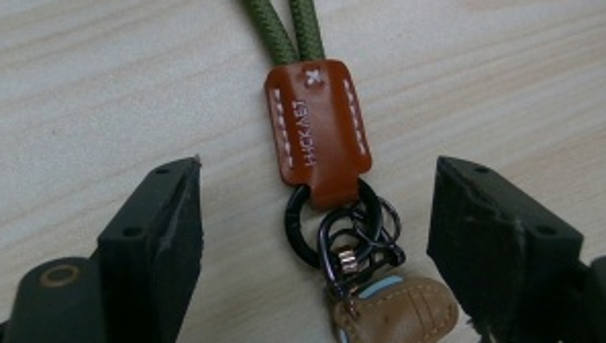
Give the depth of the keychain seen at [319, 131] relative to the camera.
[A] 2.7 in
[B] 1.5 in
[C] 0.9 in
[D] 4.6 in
[D]
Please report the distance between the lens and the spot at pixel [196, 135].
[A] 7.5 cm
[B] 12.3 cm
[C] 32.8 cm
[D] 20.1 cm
[B]
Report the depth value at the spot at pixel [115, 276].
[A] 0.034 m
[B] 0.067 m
[B]
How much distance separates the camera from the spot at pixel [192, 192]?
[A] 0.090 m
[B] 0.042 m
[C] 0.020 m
[A]
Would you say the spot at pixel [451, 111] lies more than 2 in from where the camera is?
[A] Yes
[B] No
[A]
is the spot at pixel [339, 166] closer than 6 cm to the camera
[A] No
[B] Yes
[A]
